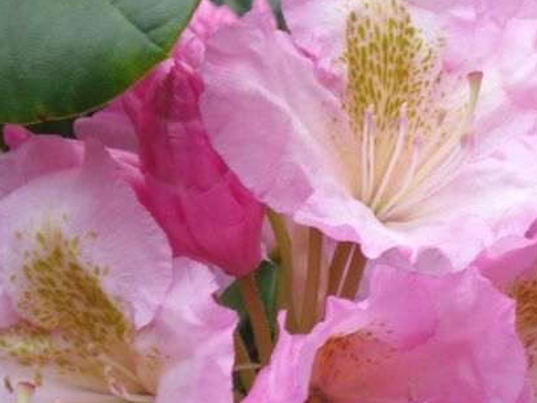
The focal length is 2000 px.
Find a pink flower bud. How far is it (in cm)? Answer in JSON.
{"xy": [194, 160], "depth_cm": 30.5}
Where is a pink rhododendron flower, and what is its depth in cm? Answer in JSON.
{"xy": [46, 394], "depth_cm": 31.9}
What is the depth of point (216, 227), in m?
0.312
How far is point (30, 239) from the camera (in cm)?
31.1
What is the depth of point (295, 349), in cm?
28.7
